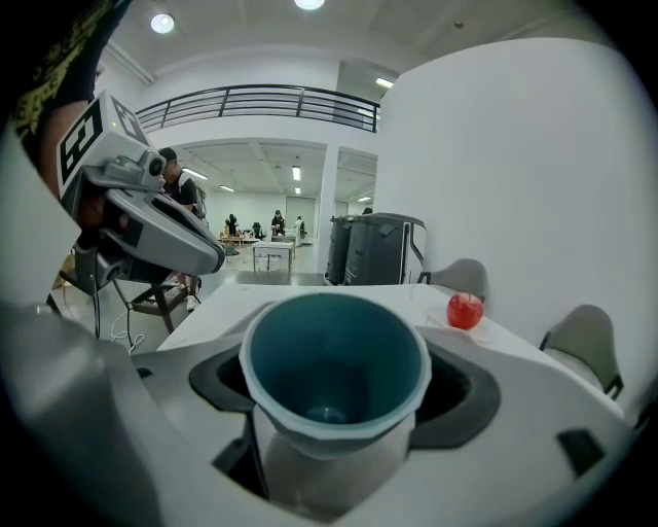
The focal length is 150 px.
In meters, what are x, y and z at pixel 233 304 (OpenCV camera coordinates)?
(-0.222, 0.099, 0.306)

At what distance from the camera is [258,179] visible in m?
4.294

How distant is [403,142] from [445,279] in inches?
76.32

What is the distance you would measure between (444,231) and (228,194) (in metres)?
5.614

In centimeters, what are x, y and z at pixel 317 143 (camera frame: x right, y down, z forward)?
(-28.5, -203.2, 234.1)

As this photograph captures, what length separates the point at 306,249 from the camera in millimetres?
4934

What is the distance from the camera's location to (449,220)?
1187 mm

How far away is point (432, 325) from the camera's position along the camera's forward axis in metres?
0.285

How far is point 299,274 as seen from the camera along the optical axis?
288.5 centimetres

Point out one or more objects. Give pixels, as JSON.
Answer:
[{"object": "teal cup", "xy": [335, 360]}]

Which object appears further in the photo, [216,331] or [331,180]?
[331,180]

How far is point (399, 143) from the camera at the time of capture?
1.881 metres

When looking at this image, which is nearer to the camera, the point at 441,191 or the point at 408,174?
the point at 441,191

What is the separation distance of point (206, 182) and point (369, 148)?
5005 mm

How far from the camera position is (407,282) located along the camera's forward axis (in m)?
1.300

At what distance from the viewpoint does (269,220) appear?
4704 millimetres

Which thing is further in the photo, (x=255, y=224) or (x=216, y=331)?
(x=255, y=224)

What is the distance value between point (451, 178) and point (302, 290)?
1592 millimetres
